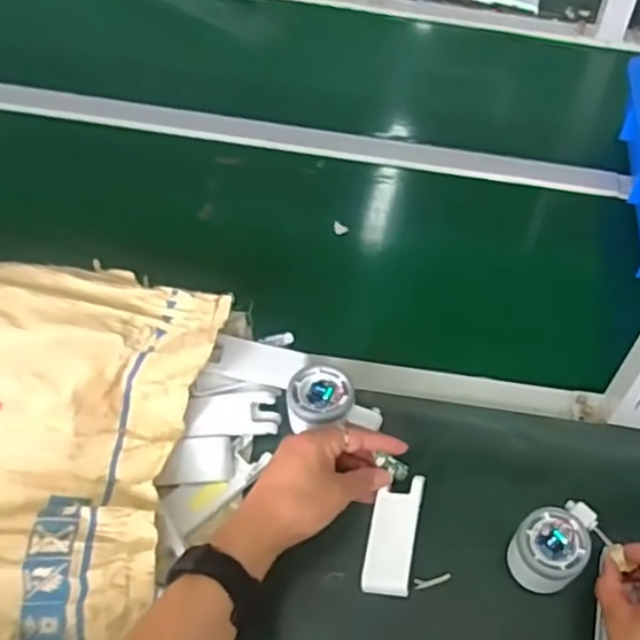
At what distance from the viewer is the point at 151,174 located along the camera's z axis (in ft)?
4.929

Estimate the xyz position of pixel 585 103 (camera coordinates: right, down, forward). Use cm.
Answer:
(45.9, -36.6, 113.9)

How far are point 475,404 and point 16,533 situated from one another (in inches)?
16.16

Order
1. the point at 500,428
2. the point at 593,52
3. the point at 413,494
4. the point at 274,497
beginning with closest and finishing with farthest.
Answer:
the point at 274,497 → the point at 413,494 → the point at 500,428 → the point at 593,52

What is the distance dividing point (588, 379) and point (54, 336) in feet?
1.634

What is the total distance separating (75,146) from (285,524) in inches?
44.64

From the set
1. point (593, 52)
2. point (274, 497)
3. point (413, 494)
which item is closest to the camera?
point (274, 497)

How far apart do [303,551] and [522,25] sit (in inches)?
36.58

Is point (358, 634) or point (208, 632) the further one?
point (358, 634)

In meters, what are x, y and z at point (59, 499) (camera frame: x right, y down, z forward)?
(-0.209, 0.149, 0.557)

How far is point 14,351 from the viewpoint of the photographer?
1.760 ft

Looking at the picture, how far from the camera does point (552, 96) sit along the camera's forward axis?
113.5 centimetres

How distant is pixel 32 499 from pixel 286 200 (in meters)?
0.472

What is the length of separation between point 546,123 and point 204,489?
0.908 metres

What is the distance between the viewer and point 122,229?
5.130 ft

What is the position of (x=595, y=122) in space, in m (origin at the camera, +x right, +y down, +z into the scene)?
(0.487, -0.342, 1.156)

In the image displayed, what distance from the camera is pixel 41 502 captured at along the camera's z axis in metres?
0.562

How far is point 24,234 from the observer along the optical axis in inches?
58.47

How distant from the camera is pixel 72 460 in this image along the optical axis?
57.1 centimetres

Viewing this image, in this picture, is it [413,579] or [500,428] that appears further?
[500,428]

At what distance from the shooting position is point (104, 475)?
57.8cm

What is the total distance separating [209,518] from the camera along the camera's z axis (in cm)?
57.0
